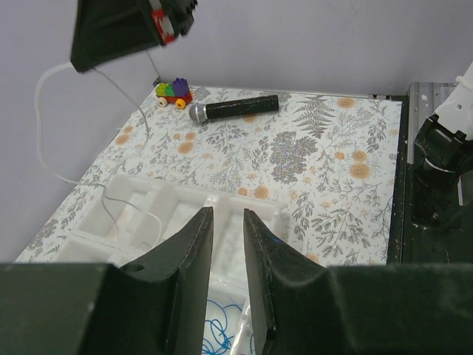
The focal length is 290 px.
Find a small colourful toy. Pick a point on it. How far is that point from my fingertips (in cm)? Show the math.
Where the fingertips would meet: pixel (228, 215), depth ≈ 14.9 cm
Small colourful toy: pixel (176, 92), depth ≈ 81.0 cm
Ahead = object depth - fingertip depth = 81.0 - 14.9 = 66.1 cm
Right of the fingertips ≈ -15.1 cm
Down from the fingertips ≈ -26.2 cm
Total distance = √(ahead² + right² + down²) = √(66.1² + (-15.1)² + (-26.2)²) = 72.7 cm
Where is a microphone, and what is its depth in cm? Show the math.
Location: (201, 112)
Opposite edges: (189, 114), (278, 104)
Apparent size = √((278 - 189)² + (114 - 104)²) = 90 px
True size ≈ 22.6 cm
Depth = focal length × true size / apparent size = 290 × 22.6 / 90 = 72.8 cm
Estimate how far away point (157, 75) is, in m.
0.96
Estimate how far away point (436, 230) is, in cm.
48.2
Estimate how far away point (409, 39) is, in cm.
62.1
